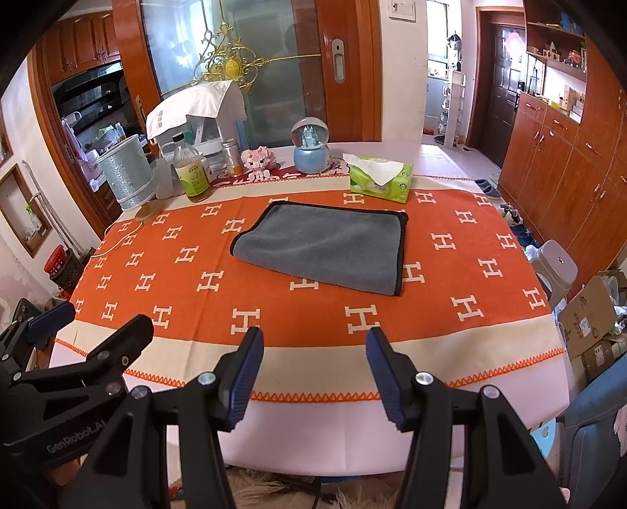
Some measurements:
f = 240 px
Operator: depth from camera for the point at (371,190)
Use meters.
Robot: About 0.505 meters
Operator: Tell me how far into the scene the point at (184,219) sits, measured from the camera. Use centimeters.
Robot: About 54.7 centimeters
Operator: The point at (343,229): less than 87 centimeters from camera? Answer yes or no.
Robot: Yes
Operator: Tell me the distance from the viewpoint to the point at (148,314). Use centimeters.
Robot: About 37.2 centimeters
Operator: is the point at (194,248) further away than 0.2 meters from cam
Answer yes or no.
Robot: Yes
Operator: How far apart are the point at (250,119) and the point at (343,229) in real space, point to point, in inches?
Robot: About 25.3 inches
